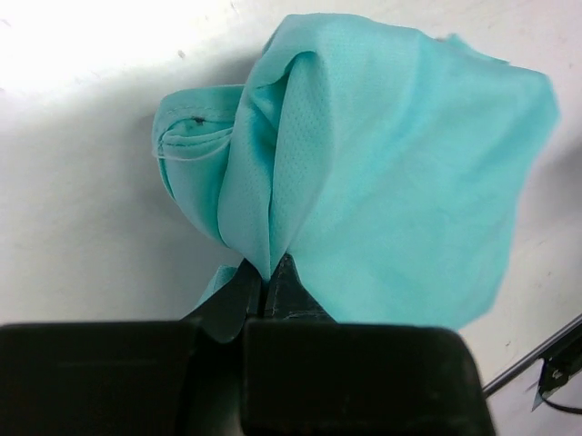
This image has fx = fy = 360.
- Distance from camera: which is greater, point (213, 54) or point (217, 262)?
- point (217, 262)
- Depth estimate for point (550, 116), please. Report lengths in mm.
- about 230 mm
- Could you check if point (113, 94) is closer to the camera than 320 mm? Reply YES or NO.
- YES
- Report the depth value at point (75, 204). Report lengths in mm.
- about 164 mm
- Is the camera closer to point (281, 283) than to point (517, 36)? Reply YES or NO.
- YES
